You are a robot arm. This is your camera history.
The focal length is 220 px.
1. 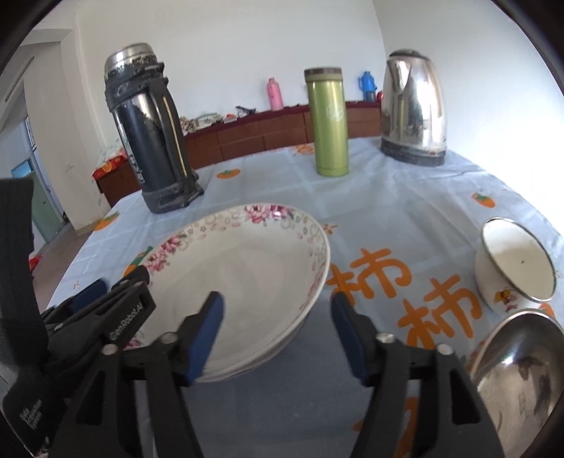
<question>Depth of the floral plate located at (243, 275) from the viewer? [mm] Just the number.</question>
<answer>197</answer>
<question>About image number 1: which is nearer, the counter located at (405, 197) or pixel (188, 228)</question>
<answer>pixel (188, 228)</answer>
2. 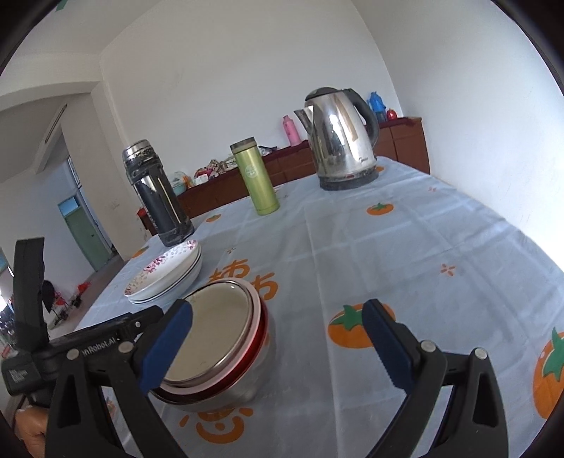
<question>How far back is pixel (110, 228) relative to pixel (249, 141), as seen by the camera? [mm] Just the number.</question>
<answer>2704</answer>
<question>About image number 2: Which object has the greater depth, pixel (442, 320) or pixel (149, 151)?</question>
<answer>pixel (149, 151)</answer>
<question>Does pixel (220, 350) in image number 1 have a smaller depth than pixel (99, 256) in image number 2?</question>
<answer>yes</answer>
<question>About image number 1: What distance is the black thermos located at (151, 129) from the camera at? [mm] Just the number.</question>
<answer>275</answer>
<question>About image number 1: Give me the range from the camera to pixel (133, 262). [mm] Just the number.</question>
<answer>259</answer>
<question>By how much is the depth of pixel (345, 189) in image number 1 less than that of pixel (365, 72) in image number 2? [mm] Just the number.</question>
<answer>1451</answer>
